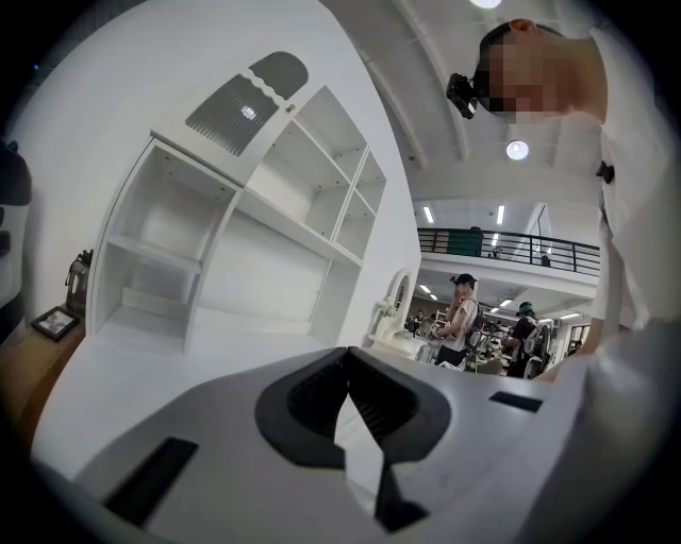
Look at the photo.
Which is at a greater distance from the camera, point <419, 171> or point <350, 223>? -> point <419, 171>
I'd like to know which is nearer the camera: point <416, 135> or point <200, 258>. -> point <200, 258>
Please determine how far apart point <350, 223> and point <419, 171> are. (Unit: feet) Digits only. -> 18.1
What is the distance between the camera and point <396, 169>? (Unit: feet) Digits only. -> 5.1
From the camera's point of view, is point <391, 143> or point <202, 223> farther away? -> point <391, 143>
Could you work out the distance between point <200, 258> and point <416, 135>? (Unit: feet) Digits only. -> 19.5
